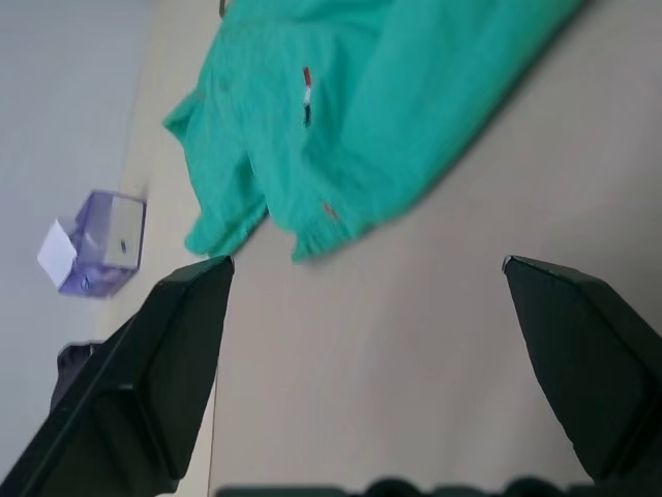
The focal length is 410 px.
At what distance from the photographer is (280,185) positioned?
0.220 meters

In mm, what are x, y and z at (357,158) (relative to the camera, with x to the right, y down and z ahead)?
(13, -41, 179)

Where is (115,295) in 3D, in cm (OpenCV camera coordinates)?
(-25.2, 5.2, 47.5)

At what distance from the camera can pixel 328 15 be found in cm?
20.7

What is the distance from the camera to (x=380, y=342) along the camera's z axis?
154 mm

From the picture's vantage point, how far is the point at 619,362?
6.4cm

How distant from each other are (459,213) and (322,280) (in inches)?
3.07

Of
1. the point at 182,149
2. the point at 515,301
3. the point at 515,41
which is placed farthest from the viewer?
the point at 182,149

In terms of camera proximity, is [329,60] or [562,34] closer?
[562,34]

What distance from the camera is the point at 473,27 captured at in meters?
0.135

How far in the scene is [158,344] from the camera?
0.205 feet

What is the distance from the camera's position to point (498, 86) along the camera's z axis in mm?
128

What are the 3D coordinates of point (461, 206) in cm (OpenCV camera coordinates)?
(4.6, -1.6, 13.9)

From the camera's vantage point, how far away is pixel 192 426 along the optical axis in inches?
2.99

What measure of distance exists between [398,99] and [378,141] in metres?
0.019

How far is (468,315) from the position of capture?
12.2 centimetres

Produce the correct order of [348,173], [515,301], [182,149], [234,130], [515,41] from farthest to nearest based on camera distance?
[182,149] > [234,130] > [348,173] > [515,41] > [515,301]

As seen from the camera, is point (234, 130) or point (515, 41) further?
point (234, 130)

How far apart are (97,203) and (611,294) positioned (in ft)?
1.666

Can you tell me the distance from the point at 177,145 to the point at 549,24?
36.9 centimetres

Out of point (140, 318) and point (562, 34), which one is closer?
point (140, 318)
